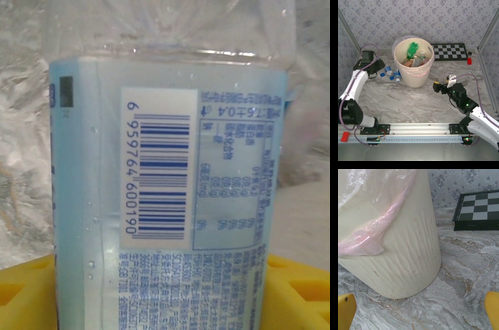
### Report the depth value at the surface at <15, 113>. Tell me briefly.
About 10.0 inches.

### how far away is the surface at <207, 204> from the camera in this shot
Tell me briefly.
About 2.1 inches.

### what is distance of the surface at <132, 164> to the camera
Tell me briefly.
Estimated at 2.1 inches.

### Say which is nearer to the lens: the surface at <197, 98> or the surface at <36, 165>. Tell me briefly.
The surface at <197, 98>.

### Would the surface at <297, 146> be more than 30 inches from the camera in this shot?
no

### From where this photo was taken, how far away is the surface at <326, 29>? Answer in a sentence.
The depth is 16.3 inches.

